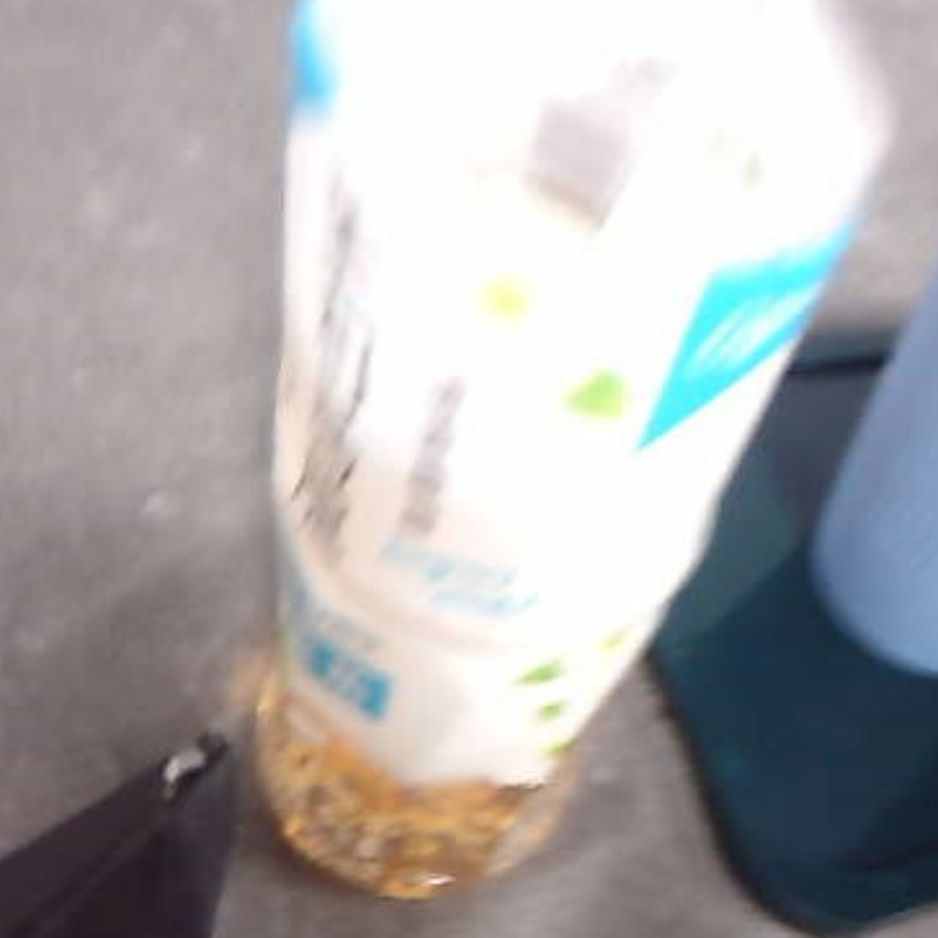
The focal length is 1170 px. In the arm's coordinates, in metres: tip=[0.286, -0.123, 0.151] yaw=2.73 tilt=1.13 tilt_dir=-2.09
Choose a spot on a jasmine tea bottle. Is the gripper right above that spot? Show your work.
Jasmine tea bottle: pixel (506, 377)
Where the gripper would land: below the image
Gap right in the image ≈ -0.017 m
Gap up in the image ≈ 0.025 m
Image right, in the arm's axes = (cos(yaw), sin(yaw)) = (cos(2.73), sin(2.73)) = (-0.916, 0.400)
Image up, in the arm's axes = (-sin(yaw), cos(yaw)) = (-0.400, -0.916)
Move = gap right * image right + gap up * image up = -0.017 * (-0.916, 0.400) + 0.025 * (-0.400, -0.916) = (0.006, -0.030) m
New position = tip + move = (0.286, -0.123) + (0.006, -0.030) = (0.292, -0.153) m
Distance to move = sqrt(0.006^2 + (-0.030)^2) = 0.031 m
Lined up (within 0.02 m)? 0.031 >= 0.02, so no
